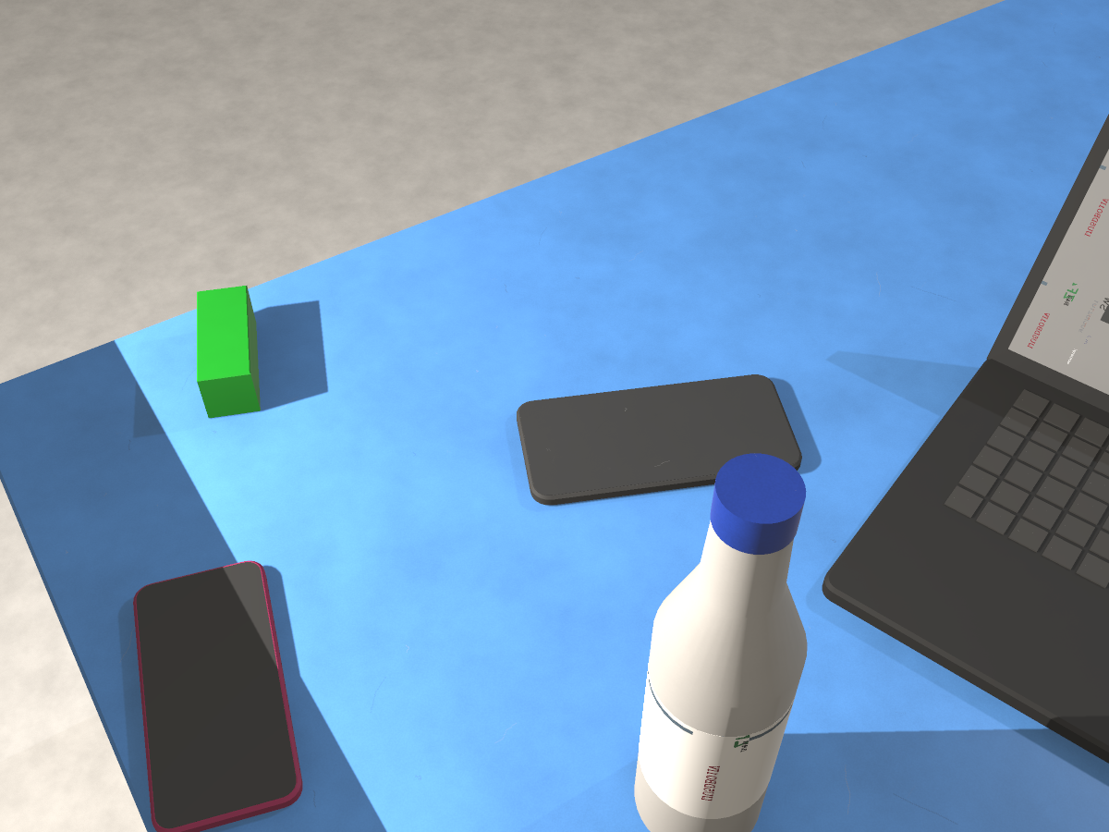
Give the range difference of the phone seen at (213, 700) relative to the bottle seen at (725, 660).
0.155 m farther.
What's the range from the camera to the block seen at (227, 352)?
It's 0.719 m away.
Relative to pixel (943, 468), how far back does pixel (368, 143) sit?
Something like 1.680 m.
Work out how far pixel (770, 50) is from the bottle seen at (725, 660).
I get 2.375 m.
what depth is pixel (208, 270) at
Pixel (208, 270) sits about 2.111 m away.
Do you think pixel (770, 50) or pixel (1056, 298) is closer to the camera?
It's pixel (1056, 298).
